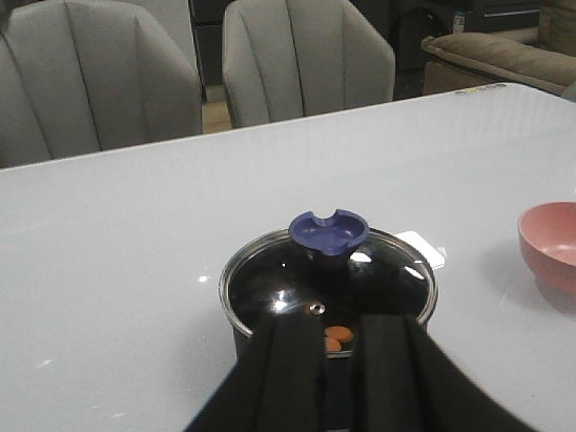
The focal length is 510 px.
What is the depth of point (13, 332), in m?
0.486
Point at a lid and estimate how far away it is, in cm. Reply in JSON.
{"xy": [274, 275], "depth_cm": 42.7}
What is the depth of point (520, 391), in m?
0.422
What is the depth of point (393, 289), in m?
0.415
